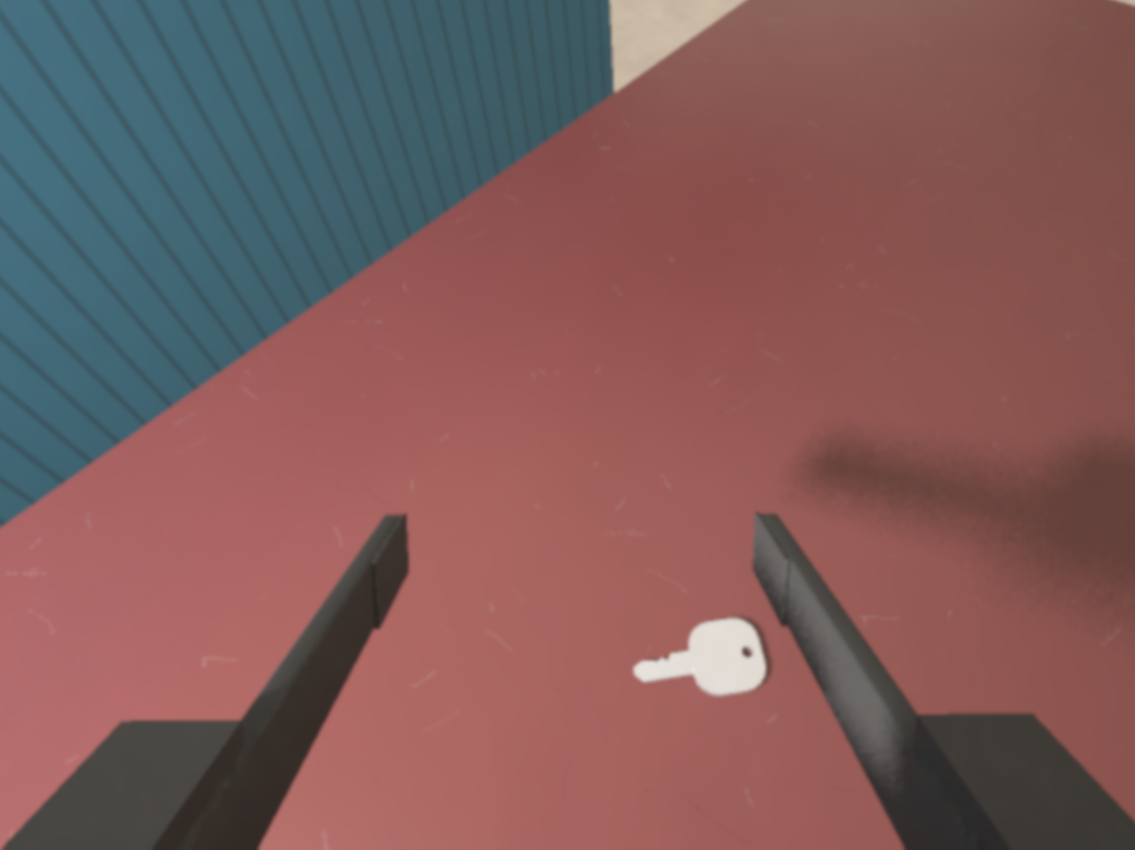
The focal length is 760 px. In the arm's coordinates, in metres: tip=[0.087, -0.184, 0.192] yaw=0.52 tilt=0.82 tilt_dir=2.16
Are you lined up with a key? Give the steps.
Key: at (713, 660)
Spot straight below the gripper: (607, 680)
Offset right in the image ~ 0.037 m
Offset up in the image ~ 0.006 m
Image right, in the arm's axes = (cos(yaw), sin(yaw)) = (cos(0.52), sin(0.52)) = (0.868, 0.497)
Image up, in the arm's axes = (-sin(yaw), cos(yaw)) = (-0.497, 0.868)
Move = offset right * image right + offset up * image up = 0.037 * (0.868, 0.497) + 0.006 * (-0.497, 0.868) = (0.029, 0.024) m
Target = tip + move = (0.087, -0.184) + (0.029, 0.024) = (0.116, -0.160) m
Distance to move = sqrt(0.029**2 + 0.024**2) = 0.038 m
Lined up (within 0.02 m)? 0.038 >= 0.02, so no
